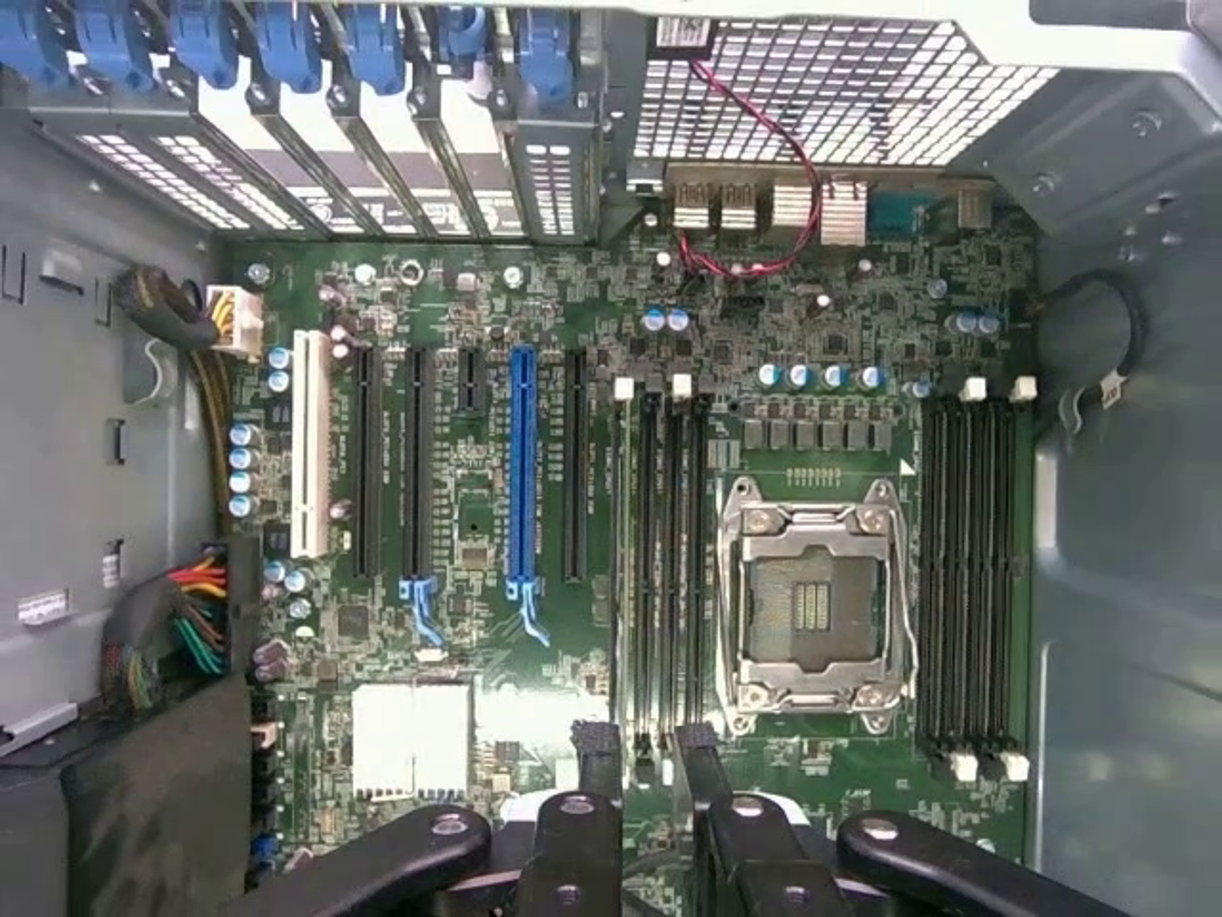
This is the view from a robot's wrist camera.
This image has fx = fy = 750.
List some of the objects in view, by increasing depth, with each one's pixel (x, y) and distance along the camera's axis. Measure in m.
blue plastic latch: [113, 42], 0.174 m
blue plastic latch: [203, 39], 0.175 m
blue plastic latch: [287, 41], 0.176 m
blue plastic latch: [545, 35], 0.177 m
blue plastic latch: [377, 56], 0.179 m
blue plastic latch: [463, 37], 0.182 m
multicolored wire bundle: [203, 585], 0.265 m
white PCI slot: [312, 348], 0.285 m
black cable: [1070, 407], 0.289 m
black PCIe slot: [367, 402], 0.292 m
black RAM slot: [472, 365], 0.294 m
black RAM slot: [417, 442], 0.295 m
blue PCIe slot: [522, 486], 0.297 m
black PCIe slot: [577, 405], 0.300 m
green motherboard: [535, 457], 0.300 m
black PCIe slot: [646, 467], 0.302 m
black PCIe slot: [671, 539], 0.303 m
black PCIe slot: [697, 516], 0.303 m

